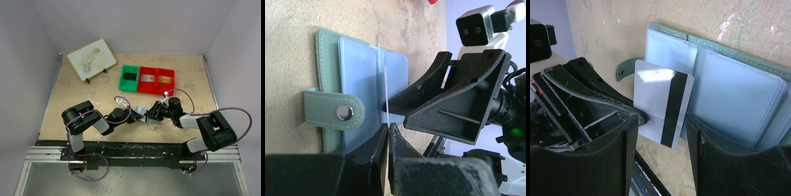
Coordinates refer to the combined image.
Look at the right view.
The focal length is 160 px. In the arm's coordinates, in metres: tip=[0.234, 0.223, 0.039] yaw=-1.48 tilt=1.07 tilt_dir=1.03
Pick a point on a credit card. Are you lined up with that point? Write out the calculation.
Credit card: pixel (656, 94)
Where the gripper would land if lowered straight down: (665, 116)
Offset right in the picture: about -0.007 m
Offset up in the picture: about 0.021 m
Picture right, in the arm's axes = (cos(yaw), sin(yaw)) = (cos(-1.48), sin(-1.48)) = (0.091, -0.996)
Picture up, in the arm's axes = (-sin(yaw), cos(yaw)) = (0.996, 0.091)
Move = offset right * picture right + offset up * picture up = -0.007 * (0.091, -0.996) + 0.021 * (0.996, 0.091) = (0.020, 0.009) m
Goal = tip + move = (0.234, 0.223) + (0.020, 0.009) = (0.254, 0.232) m
Length of the move = sqrt(0.020^2 + 0.009^2) = 0.022 m
Lined up (within 0.02 m)? 0.022 >= 0.02, so no
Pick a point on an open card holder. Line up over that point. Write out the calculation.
Open card holder: pixel (734, 94)
Where the gripper would land if lowered straight down: (665, 116)
Offset right in the picture: about 0.058 m
Offset up in the picture: about 0.035 m
Picture right, in the arm's axes = (cos(yaw), sin(yaw)) = (cos(-1.48), sin(-1.48)) = (0.091, -0.996)
Picture up, in the arm's axes = (-sin(yaw), cos(yaw)) = (0.996, 0.091)
Move = offset right * picture right + offset up * picture up = 0.058 * (0.091, -0.996) + 0.035 * (0.996, 0.091) = (0.040, -0.055) m
Goal = tip + move = (0.234, 0.223) + (0.040, -0.055) = (0.274, 0.168) m
Length of the move = sqrt(0.040^2 + (-0.055)^2) = 0.068 m
Lined up before the move (within 0.02 m)? 0.068 >= 0.02, so no
